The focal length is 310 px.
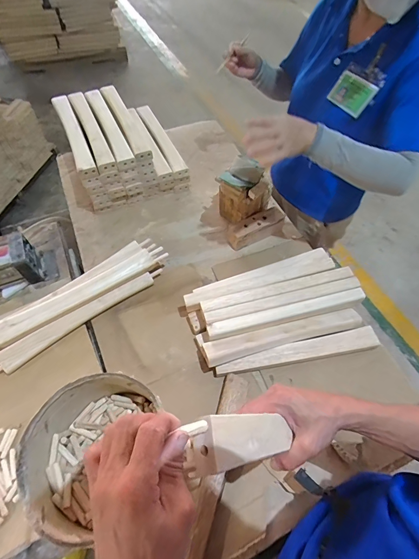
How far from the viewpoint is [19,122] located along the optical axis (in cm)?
168.2

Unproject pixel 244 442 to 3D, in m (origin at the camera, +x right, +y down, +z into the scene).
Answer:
(0.036, 0.167, 0.317)

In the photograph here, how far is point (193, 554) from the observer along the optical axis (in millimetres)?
487

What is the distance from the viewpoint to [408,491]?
33.7cm

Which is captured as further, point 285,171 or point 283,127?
point 285,171

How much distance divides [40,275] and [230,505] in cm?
65.6

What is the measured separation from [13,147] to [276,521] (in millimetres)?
2034

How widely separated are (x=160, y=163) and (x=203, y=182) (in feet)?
0.533

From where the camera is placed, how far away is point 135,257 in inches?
29.64

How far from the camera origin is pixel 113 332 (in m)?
0.712

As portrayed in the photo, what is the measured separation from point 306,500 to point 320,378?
0.745 feet

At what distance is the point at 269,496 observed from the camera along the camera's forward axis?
1.888 feet

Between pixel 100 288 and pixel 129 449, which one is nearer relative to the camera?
pixel 129 449

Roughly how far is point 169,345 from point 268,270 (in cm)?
29.5

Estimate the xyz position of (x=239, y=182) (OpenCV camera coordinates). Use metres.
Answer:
(0.073, -0.234, 0.749)

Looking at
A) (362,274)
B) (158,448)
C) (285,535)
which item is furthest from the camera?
(362,274)

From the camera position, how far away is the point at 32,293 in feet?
2.465

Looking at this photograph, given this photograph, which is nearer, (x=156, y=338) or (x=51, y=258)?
(x=156, y=338)

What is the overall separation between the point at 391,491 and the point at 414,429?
0.076 m

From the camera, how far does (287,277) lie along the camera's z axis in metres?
0.722

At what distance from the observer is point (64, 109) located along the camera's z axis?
86.8cm

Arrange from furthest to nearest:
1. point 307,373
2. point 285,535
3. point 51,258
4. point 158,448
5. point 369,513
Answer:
point 51,258, point 307,373, point 285,535, point 369,513, point 158,448

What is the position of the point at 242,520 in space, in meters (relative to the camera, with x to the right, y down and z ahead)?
(0.058, 0.419, 0.537)
